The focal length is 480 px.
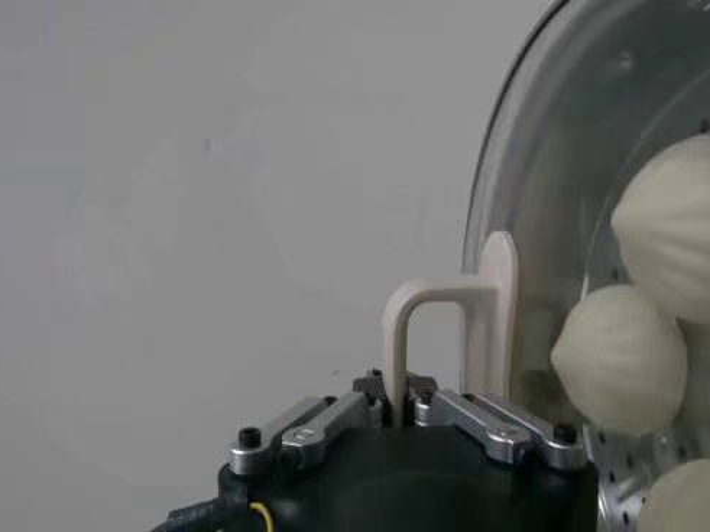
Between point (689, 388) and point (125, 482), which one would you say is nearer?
point (689, 388)

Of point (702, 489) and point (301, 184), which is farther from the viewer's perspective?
point (301, 184)

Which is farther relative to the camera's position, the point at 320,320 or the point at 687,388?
the point at 320,320

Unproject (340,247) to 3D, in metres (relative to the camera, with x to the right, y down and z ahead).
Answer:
(-0.014, -0.018, 0.485)

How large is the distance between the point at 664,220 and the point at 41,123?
0.55m

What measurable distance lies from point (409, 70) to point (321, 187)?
14.7 cm

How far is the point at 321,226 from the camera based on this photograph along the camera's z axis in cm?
48.4

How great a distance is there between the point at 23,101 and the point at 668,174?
0.56 metres

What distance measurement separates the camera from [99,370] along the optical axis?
0.49m

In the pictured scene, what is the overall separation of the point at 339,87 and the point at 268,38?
85mm

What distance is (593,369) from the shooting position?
233 millimetres

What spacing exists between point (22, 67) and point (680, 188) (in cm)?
57.3

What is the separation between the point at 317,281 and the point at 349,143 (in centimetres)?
14.2

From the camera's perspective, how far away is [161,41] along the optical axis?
46.8 cm

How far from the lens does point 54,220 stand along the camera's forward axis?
1.602 ft

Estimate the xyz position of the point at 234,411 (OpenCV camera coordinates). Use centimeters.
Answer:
(-12.3, 14.9, 48.8)

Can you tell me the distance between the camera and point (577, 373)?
240 mm

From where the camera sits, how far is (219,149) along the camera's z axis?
48.0cm

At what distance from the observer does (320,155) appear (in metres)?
0.48

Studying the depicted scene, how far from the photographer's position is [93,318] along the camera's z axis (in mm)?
490

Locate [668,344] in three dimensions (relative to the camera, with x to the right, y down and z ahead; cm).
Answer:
(14.7, 3.7, 21.6)
